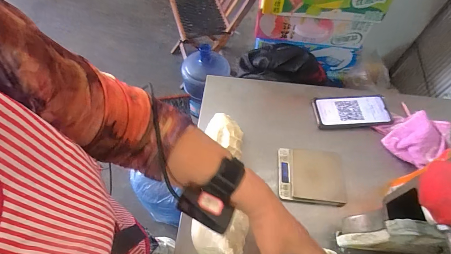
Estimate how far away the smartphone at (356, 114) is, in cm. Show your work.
Edges: (315, 115), (389, 111)
Physical span across the view ≈ 16.6 cm
Apparent span = √((389 - 315)² + (115 - 111)²) = 74 px
Focal length ≈ 260 px
Distance = focal length × physical span / apparent span = 260 × 16.6 / 74 = 58.3 cm
